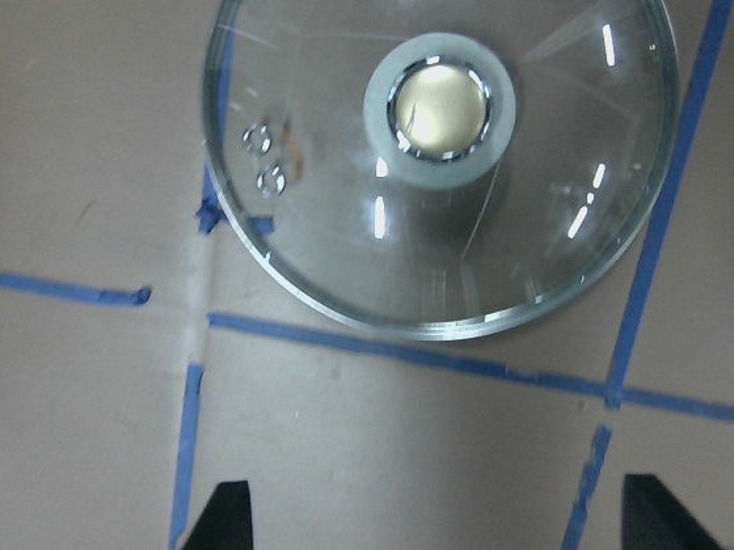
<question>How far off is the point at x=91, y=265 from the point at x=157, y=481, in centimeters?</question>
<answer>14.0 cm</answer>
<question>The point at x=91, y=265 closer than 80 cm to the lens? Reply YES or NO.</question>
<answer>YES</answer>
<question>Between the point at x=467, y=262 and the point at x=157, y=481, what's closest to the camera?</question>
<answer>the point at x=467, y=262</answer>
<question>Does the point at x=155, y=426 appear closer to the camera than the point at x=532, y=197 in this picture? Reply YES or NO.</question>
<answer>NO</answer>
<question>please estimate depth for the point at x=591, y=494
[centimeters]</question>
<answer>35.7 cm</answer>
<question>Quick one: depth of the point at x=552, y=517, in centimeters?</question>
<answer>36.3 cm</answer>
